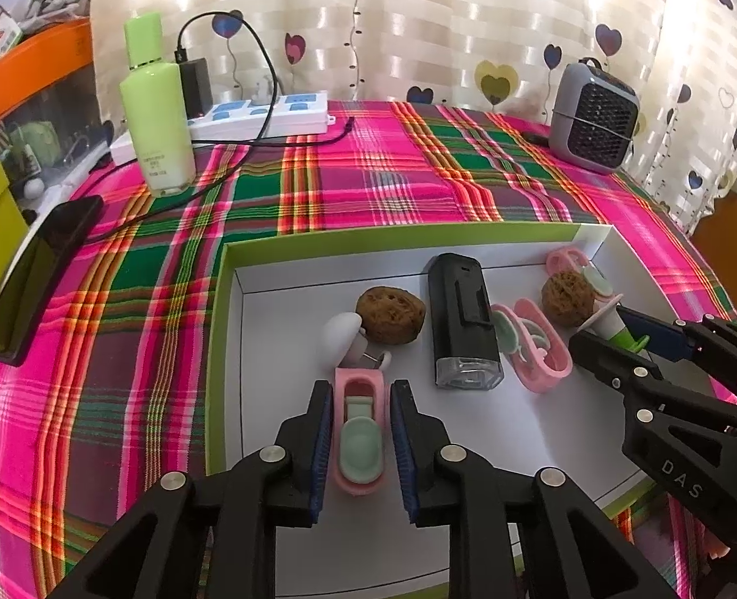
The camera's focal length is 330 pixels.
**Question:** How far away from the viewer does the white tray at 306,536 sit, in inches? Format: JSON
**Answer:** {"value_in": 3.8}

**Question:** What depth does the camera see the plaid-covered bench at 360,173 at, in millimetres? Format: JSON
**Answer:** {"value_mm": 245}

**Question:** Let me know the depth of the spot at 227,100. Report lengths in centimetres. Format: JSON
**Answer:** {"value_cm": 38.8}

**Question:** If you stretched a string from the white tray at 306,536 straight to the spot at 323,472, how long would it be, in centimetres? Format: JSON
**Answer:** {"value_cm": 4.7}

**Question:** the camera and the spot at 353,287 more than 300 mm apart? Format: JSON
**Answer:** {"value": false}

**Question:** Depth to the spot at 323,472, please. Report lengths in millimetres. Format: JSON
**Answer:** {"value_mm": 77}

